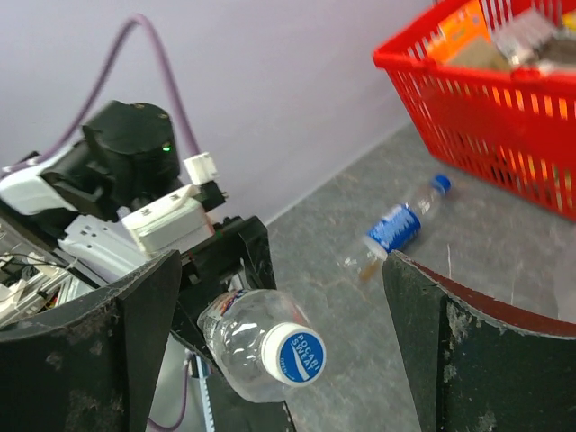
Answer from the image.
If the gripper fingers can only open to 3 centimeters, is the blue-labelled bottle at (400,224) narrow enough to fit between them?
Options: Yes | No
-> No
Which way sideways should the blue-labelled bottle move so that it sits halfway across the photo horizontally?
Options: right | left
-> left
